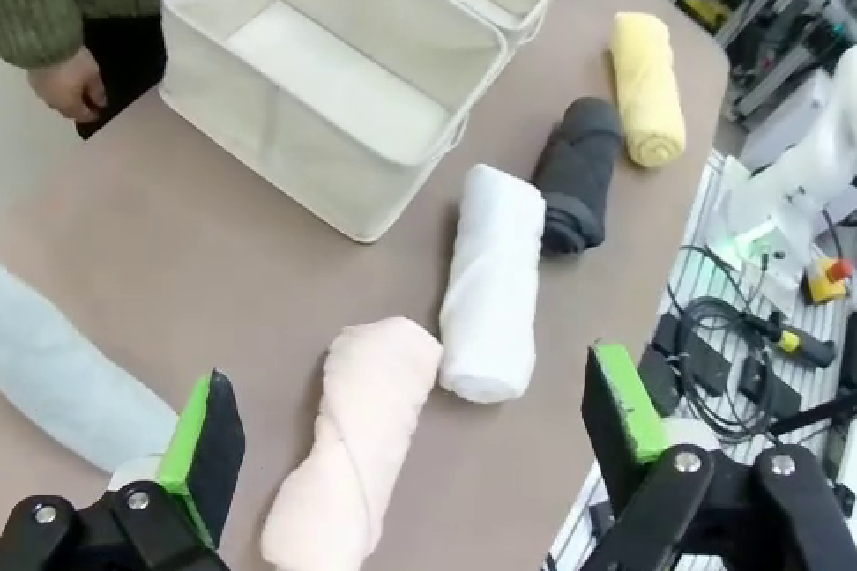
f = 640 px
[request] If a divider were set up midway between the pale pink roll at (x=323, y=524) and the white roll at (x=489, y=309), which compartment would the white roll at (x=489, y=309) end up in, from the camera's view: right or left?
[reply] right
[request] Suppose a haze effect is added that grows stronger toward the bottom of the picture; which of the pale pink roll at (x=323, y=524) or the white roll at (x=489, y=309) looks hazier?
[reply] the pale pink roll
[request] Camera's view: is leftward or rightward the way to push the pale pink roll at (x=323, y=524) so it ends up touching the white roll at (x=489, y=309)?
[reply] rightward
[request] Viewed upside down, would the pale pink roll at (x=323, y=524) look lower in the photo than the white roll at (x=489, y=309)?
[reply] no
